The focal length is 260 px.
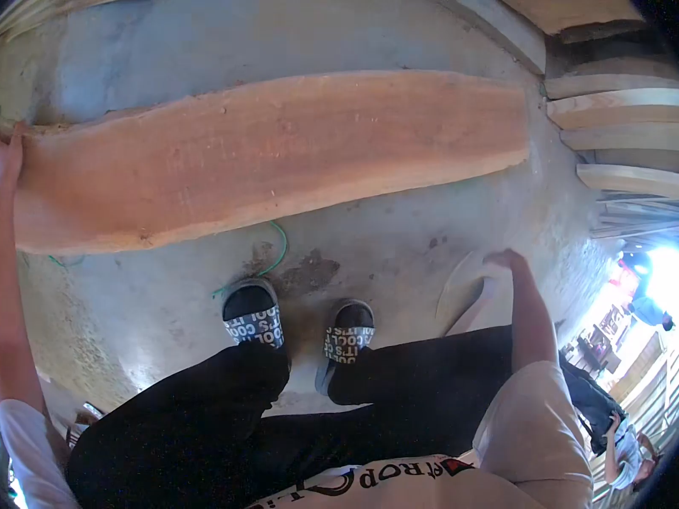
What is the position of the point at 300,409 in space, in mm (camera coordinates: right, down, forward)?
(-115, 495, 717)

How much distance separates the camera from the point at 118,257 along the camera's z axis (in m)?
0.351

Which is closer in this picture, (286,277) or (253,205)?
(253,205)

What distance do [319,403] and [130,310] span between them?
2.024ft

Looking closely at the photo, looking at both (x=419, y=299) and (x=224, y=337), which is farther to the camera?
(x=419, y=299)

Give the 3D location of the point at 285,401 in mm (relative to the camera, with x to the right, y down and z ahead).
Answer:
(-157, 449, 690)

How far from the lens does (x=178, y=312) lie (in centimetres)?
44.1

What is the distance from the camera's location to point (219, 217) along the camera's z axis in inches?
12.35

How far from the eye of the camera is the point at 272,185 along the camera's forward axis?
0.317 meters

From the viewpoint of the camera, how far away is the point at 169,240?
304 millimetres

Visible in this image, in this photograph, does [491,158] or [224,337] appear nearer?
[491,158]

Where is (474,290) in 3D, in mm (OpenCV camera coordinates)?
(400, 106, 692)

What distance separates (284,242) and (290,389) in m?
0.487

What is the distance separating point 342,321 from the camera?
0.542m

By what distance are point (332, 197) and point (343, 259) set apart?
16.4 cm

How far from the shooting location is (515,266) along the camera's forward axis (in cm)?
45.5

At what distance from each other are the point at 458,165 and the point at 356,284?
0.300 m

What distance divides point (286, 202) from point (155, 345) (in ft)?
1.525

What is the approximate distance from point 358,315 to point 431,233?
0.235m

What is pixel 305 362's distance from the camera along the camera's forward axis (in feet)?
2.128

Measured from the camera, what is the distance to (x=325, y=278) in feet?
1.643

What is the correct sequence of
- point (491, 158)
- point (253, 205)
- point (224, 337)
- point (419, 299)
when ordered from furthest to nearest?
point (419, 299) → point (224, 337) → point (491, 158) → point (253, 205)

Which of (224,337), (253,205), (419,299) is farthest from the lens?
(419,299)
